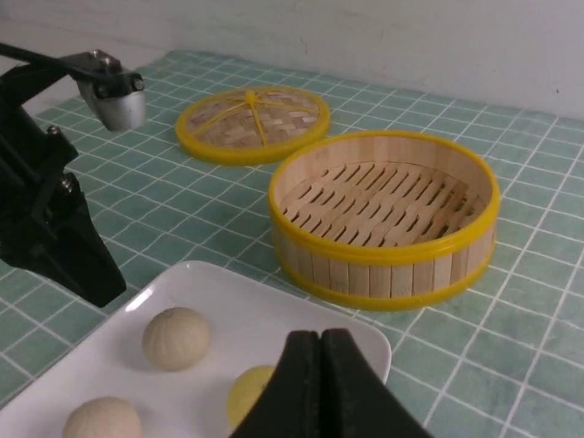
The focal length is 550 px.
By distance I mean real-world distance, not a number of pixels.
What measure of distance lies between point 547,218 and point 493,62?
268 mm

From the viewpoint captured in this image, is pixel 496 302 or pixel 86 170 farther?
pixel 86 170

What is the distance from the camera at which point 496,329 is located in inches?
17.67

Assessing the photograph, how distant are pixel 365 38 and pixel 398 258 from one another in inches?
18.89

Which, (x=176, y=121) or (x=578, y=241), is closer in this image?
(x=578, y=241)

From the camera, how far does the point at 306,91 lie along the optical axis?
766 mm

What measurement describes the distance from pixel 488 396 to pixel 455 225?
0.16 meters

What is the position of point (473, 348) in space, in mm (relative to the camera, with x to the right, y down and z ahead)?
(142, 102, 435)

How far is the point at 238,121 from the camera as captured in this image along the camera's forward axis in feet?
2.35

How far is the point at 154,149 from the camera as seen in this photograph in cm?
72.5

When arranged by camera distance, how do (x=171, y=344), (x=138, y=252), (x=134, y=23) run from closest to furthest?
1. (x=171, y=344)
2. (x=138, y=252)
3. (x=134, y=23)

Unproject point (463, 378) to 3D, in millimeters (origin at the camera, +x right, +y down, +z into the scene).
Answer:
(128, 119, 414)

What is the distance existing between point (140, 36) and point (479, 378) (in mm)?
900

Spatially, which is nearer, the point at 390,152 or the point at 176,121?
the point at 390,152

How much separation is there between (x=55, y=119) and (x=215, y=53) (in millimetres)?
307

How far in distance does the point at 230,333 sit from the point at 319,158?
21.7 cm

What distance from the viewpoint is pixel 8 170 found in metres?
0.32

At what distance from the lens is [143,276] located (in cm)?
52.6

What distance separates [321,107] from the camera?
72.2 cm

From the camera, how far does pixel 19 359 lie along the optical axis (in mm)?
456

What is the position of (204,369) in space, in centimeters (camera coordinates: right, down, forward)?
(-6.9, 11.8, 43.1)

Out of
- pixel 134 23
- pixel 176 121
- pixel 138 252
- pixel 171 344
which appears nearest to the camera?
pixel 171 344

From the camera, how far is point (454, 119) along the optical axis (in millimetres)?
740
